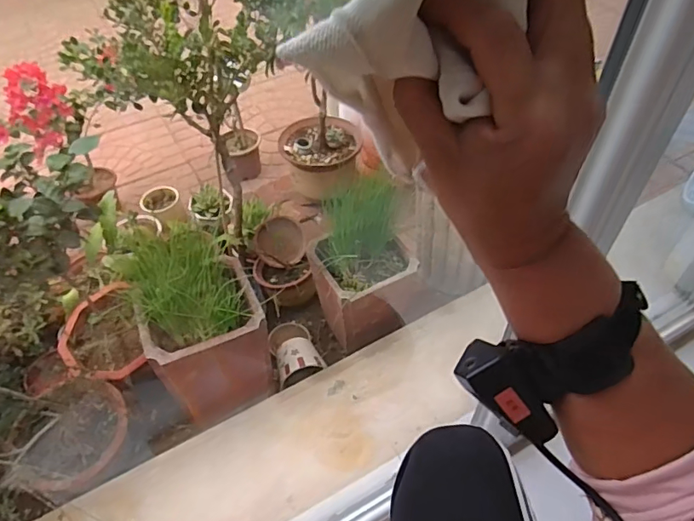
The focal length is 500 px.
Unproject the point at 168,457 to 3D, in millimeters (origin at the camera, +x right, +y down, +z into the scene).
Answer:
(-390, 430, 1076)

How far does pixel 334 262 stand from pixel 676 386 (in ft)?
3.11

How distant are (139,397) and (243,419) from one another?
0.37 metres

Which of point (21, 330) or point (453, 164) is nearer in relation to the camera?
point (453, 164)

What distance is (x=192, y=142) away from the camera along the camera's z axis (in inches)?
81.01

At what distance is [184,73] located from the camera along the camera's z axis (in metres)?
0.97

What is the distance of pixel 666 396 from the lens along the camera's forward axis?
275 mm

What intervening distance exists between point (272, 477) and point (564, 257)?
956mm

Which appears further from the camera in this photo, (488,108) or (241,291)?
(241,291)

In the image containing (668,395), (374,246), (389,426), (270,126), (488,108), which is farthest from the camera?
(270,126)

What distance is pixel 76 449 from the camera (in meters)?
1.08

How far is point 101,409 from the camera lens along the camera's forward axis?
1.18 meters

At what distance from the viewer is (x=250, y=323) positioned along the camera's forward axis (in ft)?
3.44

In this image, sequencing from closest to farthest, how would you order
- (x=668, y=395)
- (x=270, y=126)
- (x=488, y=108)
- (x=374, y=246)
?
1. (x=488, y=108)
2. (x=668, y=395)
3. (x=374, y=246)
4. (x=270, y=126)

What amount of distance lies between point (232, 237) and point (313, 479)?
0.72 metres

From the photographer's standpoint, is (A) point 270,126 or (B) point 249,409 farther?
(A) point 270,126

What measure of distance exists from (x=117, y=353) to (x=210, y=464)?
0.42 metres

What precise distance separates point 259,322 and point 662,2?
2.867 ft

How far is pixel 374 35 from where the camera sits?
20.5 centimetres

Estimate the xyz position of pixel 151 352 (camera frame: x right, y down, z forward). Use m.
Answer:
(-0.388, 0.183, 0.994)

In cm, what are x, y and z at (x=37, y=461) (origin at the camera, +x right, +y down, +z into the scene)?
(-69.8, 45.6, 111.6)

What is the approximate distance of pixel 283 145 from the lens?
1637mm

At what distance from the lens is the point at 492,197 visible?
0.24m
